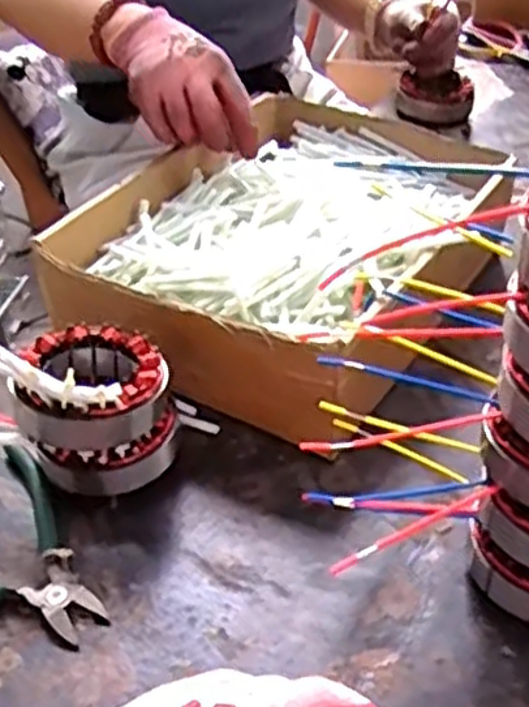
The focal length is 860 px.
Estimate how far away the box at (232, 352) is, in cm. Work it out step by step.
Edge pixels: (32, 256), (492, 256)
Actual size: about 35.4 cm
Apparent size = 492 - 32 = 460 px
Depth = focal length * actual size / apparent size = 860 * 35.4 / 460 = 66.2 cm
